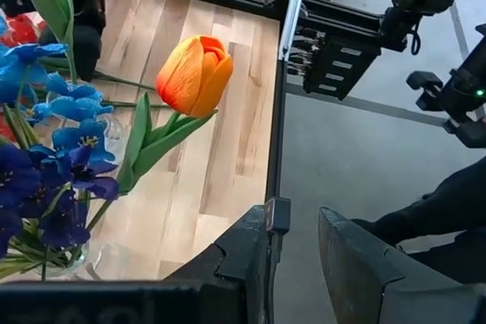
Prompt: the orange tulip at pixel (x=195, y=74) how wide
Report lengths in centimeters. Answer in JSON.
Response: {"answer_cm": 3.1}

